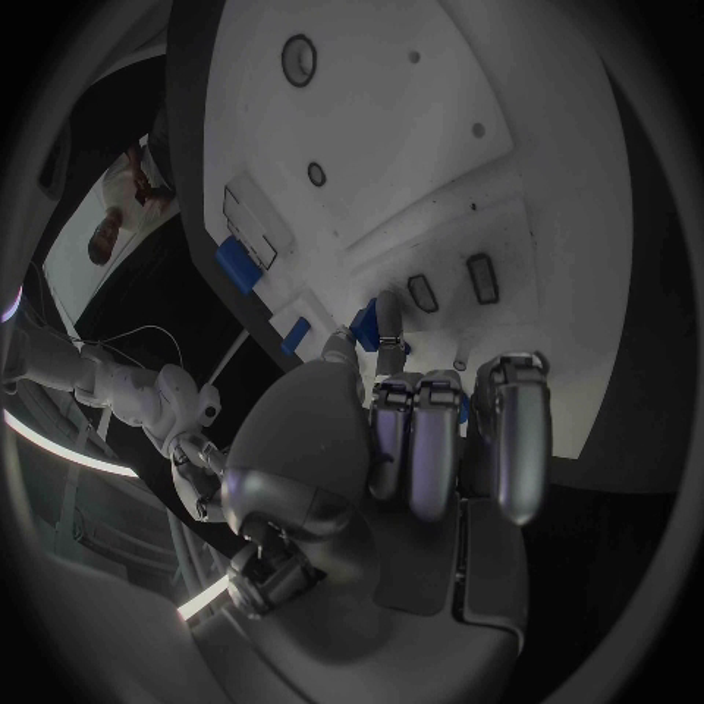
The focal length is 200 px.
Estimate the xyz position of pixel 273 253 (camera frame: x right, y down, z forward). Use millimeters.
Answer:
(-69, -67, 150)

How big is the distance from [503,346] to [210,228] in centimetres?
37.2

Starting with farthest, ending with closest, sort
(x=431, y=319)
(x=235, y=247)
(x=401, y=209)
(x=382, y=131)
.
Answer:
(x=235, y=247), (x=431, y=319), (x=401, y=209), (x=382, y=131)

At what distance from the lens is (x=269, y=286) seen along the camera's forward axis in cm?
25.1

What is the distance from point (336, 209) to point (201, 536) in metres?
1.709

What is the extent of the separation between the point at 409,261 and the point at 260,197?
0.131 metres

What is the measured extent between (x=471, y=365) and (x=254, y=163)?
8.30 inches

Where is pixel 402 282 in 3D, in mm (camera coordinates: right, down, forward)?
(28, -35, 117)

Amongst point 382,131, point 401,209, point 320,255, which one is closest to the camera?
point 382,131

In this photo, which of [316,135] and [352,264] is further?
[352,264]

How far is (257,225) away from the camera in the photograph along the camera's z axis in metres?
0.141

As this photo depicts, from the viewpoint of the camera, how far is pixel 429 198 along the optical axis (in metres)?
0.082

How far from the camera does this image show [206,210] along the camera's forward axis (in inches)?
8.15

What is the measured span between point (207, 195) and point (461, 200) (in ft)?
0.921

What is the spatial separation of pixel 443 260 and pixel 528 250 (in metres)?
0.041

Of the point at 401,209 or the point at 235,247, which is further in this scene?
the point at 235,247

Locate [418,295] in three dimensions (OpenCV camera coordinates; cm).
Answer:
(3.7, -2.8, 11.6)

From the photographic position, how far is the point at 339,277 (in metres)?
0.161

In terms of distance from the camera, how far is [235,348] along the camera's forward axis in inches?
45.25

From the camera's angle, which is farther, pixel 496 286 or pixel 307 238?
pixel 307 238

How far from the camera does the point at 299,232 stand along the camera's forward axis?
15.0 cm

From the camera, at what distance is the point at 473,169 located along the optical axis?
55 millimetres

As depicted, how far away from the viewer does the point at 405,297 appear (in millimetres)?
123
